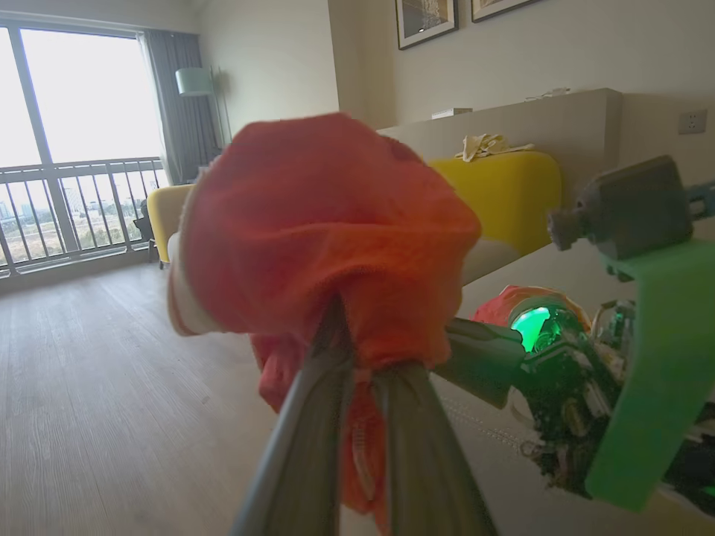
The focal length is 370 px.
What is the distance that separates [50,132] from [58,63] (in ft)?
1.78

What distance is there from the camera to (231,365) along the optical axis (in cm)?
140.2

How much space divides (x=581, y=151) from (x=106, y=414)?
6.184 feet

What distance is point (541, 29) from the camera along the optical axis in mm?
1610

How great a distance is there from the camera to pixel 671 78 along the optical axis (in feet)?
4.33

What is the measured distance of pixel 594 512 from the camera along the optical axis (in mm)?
367

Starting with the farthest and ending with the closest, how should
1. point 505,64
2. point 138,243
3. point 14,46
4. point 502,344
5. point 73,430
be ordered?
point 138,243 > point 14,46 > point 505,64 > point 73,430 > point 502,344

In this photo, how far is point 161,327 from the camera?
1841 millimetres

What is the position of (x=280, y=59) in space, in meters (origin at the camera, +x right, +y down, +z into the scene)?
(-0.563, -1.512, 2.626)

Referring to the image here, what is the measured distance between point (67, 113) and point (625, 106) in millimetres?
3828

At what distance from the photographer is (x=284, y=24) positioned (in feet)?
8.21

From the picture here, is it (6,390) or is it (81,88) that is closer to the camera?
(6,390)

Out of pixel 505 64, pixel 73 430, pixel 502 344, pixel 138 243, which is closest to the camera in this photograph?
pixel 502 344

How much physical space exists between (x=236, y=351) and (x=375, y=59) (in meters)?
1.98

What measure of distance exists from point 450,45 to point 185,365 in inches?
80.74

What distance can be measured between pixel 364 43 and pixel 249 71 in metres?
1.09

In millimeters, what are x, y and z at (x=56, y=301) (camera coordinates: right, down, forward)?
(-2011, 222, 2476)

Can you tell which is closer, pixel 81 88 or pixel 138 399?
pixel 138 399

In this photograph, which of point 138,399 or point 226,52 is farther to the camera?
point 226,52

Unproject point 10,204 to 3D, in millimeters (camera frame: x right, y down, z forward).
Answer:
(-2726, -499, 2860)

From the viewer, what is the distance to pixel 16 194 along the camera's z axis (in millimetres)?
2868

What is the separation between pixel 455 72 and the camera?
197.3 centimetres

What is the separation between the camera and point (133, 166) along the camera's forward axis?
131.22 inches
